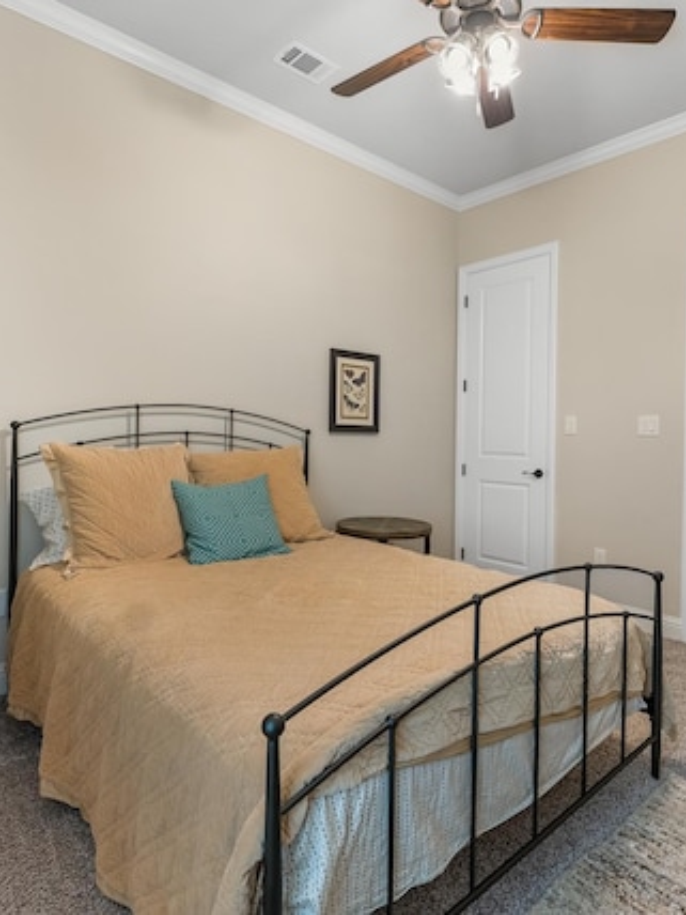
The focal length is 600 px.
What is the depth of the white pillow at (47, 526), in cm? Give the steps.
Endpoints: (41, 487), (50, 565)
Physical span ≈ 31.1 cm
Span in the image = √((50 - 41)² + (565 - 487)²) = 79 px
Distance = focal length × physical span / span in the image = 600 × 31.1 / 79 = 236.2 cm
